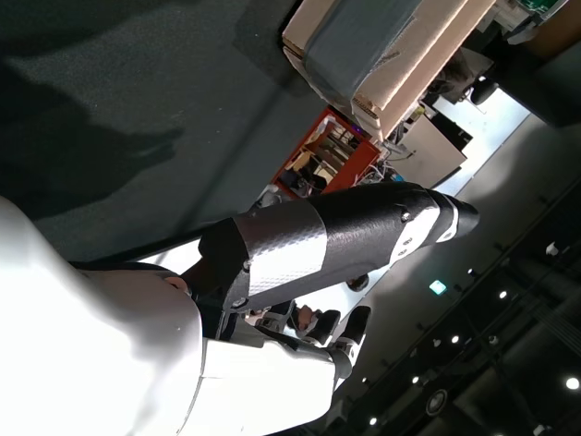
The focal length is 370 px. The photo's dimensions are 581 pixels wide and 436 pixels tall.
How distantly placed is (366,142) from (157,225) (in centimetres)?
145.7

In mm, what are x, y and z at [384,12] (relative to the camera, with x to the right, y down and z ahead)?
(63, -139, 244)

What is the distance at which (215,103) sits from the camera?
10.21 inches

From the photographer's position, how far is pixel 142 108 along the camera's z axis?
195mm

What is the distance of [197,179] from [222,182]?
6.7cm

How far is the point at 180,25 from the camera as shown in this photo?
0.176 metres

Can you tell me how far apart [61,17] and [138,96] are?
2.41 inches

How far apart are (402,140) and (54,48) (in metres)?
2.241

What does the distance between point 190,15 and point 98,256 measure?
7.28 inches

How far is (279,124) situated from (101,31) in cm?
28.9

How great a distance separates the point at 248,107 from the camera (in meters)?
0.312

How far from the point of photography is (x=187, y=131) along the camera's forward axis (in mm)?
254

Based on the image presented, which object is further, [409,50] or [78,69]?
[409,50]

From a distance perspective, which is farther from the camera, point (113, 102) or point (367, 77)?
point (367, 77)

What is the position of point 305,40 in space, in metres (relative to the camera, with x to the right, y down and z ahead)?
(0.011, -0.129, 0.263)

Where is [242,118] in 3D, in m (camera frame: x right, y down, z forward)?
(-0.042, -0.087, 0.318)

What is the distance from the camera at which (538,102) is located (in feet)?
16.220

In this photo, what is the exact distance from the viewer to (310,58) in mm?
267

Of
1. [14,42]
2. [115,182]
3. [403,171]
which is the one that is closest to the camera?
[14,42]

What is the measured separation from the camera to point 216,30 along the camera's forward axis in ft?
0.662

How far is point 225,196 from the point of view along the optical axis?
445 millimetres

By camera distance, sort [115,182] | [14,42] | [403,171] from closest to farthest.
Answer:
[14,42], [115,182], [403,171]

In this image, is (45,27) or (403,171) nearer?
(45,27)
